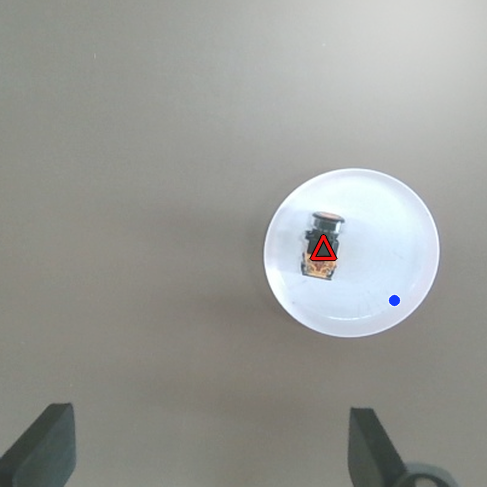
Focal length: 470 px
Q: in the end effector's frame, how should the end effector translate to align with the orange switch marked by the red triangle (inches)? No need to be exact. The move is 4 inches right and 1 inch up.
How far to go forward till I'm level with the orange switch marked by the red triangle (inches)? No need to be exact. 13 inches forward.
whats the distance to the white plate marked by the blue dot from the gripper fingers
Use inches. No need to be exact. 16 inches in a straight line.
